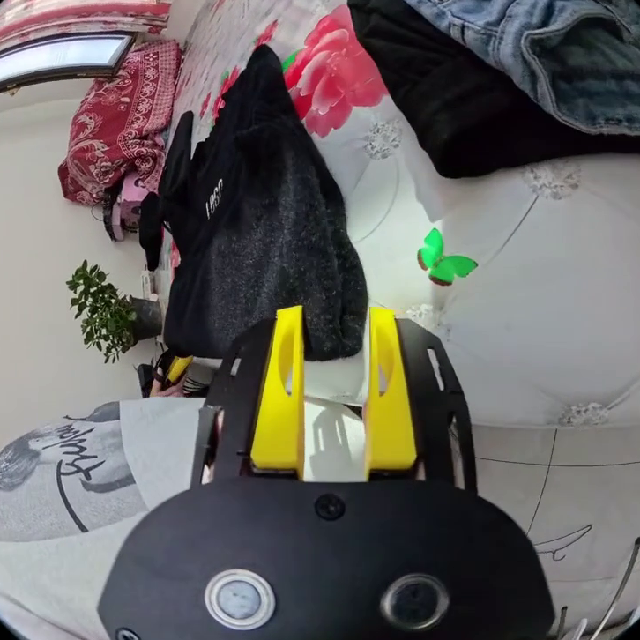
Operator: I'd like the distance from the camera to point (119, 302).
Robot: 80.7 cm
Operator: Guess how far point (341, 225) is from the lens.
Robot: 18.9 cm
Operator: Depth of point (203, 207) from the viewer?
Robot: 41.0 cm
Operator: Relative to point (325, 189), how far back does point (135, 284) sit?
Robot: 105.2 cm
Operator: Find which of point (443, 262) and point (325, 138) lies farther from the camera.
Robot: Point (325, 138)
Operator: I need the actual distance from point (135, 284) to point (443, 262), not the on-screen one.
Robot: 163.3 cm
